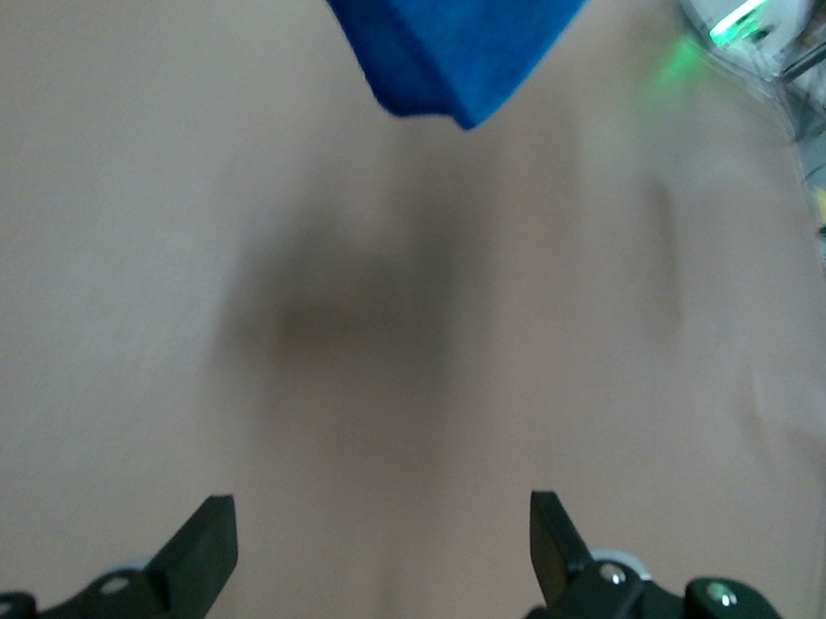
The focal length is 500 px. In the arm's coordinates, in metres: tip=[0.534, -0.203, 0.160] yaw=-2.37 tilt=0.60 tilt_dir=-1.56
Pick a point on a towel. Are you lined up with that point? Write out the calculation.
Towel: at (434, 57)
Spot straight below the gripper: (287, 498)
Error right in the picture ~ -0.018 m (measured in the arm's xy plane; from this camera angle, the point appears right of the landing spot)
Error up in the picture ~ 0.107 m
Picture right, in the arm's axes = (cos(yaw), sin(yaw)) = (cos(-2.37), sin(-2.37)) = (-0.717, -0.697)
Picture up, in the arm's axes = (-sin(yaw), cos(yaw)) = (0.697, -0.717)
Move = error right * picture right + error up * picture up = -0.018 * (-0.717, -0.697) + 0.107 * (0.697, -0.717) = (0.087, -0.064) m
Goal = tip + move = (0.534, -0.203) + (0.087, -0.064) = (0.621, -0.267) m
Distance to move = sqrt(0.087**2 + (-0.064)**2) = 0.108 m
Lined up (within 0.02 m)? 0.108 >= 0.02, so no
